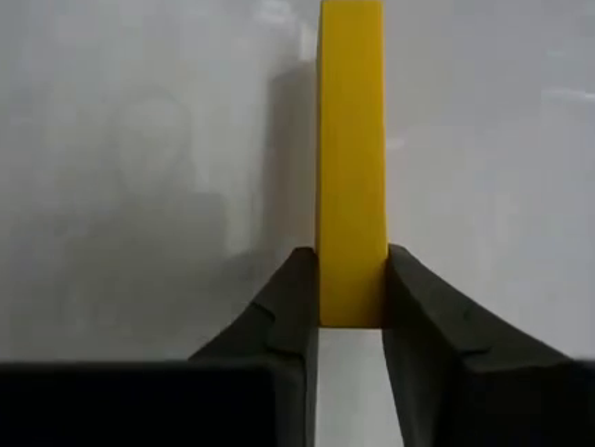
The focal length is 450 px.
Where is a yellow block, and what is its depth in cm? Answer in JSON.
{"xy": [350, 209], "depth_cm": 10.0}
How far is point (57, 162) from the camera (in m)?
0.114
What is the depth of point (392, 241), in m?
0.138
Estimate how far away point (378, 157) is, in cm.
10.2
